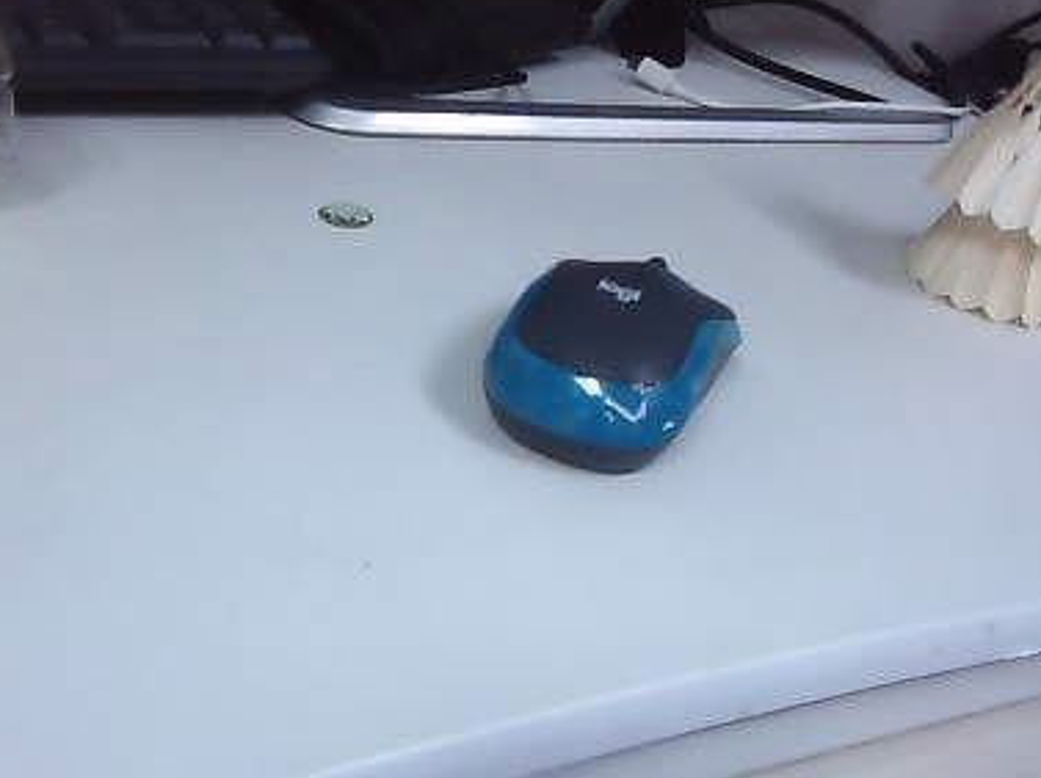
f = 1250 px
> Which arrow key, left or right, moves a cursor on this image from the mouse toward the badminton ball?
right
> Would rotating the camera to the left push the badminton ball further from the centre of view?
yes
